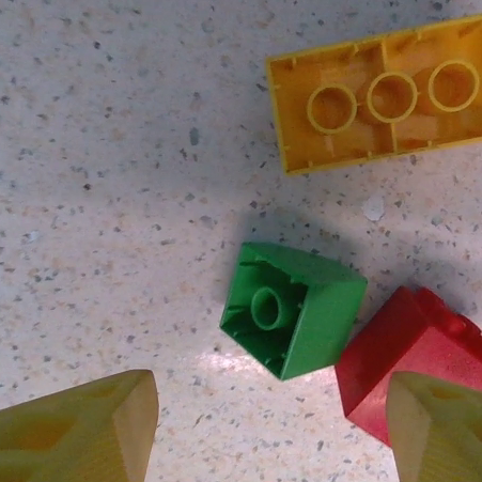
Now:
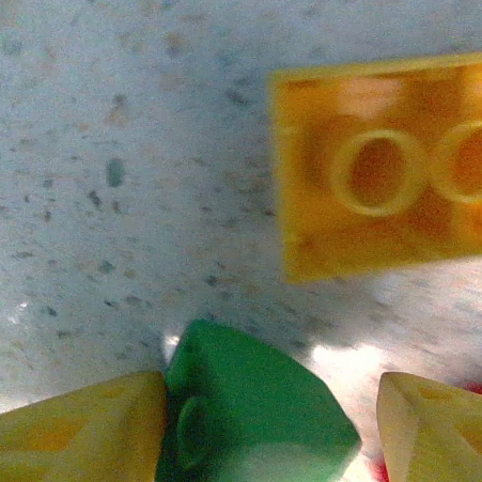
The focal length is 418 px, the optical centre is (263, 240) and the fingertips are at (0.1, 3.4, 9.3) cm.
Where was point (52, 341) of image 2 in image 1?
[158, 247]
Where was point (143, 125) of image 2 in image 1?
[209, 108]
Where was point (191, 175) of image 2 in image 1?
[237, 135]
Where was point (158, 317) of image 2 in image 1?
[221, 231]
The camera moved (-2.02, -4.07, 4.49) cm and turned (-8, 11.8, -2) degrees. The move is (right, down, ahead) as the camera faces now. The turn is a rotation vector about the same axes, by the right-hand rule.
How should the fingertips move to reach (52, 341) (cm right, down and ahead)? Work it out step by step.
Same point in image 1: (158, 247)
Lens distortion: small
Without the rotation = (158, 247) rotated by (8, -11.8, 2) degrees = (59, 181)
Shift in y = 181 − 341 = -160 px
Pixels from centre = 181 − 240 = -59 px
Depth = (focal length × move down − pixels from centre × move ahead) / shift = (418 × (-4.07) − (-59) × 4.49) / (-160) = (-1701.26 − (-264.91)) / (-160) = -1436.35 / (-160) = 9.0 cm
Right of the camera = (x − centre x) × depth / focal length = (52 − 263) × 9.0 / 418 = -4.5 cm
Down from the camera = (y − centre y) × depth / focal length = (341 − 240) × 9.0 / 418 = 2.2 cm
Offset = (right, down, depth) − fingertips = (-4.5, 2.2, 9.0) − (0.1, 3.4, 9.3) = (-4.6, -1.2, -0.3) cm
Is that point where the fingertips would close? maybe
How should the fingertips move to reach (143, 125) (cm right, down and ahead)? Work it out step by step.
Same point in image 1: (209, 108)
Lens distortion: small
Without the rotation = (209, 108) rotated by (8, -11.8, 2) degrees = (118, 28)
Shift in y = 28 − 125 = -97 px
Pixels from centre = 28 − 240 = -212 px
Depth = (focal length × move down − pixels from centre × move ahead) / shift = (418 × (-4.07) − (-212) × 4.49) / (-97) = (-1701.26 − (-951.88)) / (-97) = -749.38 / (-97) = 7.7 cm
Right of the camera = (x − centre x) × depth / focal length = (143 − 263) × 7.7 / 418 = -2.2 cm
Down from the camera = (y − centre y) × depth / focal length = (125 − 240) × 7.7 / 418 = -2.1 cm
Offset = (right, down, depth) − fingertips = (-2.2, -2.1, 7.7) − (0.1, 3.4, 9.3) = (-2.3, -5.5, -1.6) cm
Is that point where the fingertips would close? no
